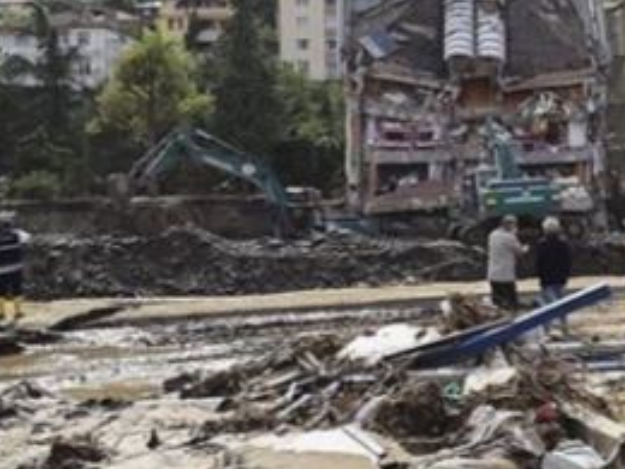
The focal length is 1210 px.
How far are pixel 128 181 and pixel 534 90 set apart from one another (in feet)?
55.5

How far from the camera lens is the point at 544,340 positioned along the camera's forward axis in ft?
54.8

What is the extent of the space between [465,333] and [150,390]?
486 centimetres

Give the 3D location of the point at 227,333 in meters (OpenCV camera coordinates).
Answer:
(-1.60, 1.88, 23.69)

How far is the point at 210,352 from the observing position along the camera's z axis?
20724 millimetres

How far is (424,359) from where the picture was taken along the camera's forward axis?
13.9 metres

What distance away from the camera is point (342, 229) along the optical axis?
1652 inches

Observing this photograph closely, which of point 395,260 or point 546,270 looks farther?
point 395,260

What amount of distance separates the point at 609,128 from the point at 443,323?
35.9m

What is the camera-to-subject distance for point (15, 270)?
965 inches

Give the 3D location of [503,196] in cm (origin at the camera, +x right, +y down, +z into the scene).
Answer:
(585, -117, 3665)

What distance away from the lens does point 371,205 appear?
158 feet

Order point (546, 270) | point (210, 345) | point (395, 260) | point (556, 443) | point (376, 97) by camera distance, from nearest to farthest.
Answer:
point (556, 443)
point (546, 270)
point (210, 345)
point (395, 260)
point (376, 97)

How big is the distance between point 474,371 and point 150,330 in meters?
12.8

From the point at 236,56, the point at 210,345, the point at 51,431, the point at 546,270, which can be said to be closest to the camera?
the point at 51,431

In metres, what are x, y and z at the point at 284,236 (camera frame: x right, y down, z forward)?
(-0.87, 0.07, 40.72)

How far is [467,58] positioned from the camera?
4826cm

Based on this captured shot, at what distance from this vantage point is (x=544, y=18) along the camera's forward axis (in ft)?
165

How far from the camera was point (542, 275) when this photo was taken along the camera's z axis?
59.2ft

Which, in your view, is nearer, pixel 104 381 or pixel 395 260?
pixel 104 381

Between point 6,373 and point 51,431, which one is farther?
point 6,373

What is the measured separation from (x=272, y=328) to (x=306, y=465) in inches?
531

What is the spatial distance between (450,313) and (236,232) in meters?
32.0
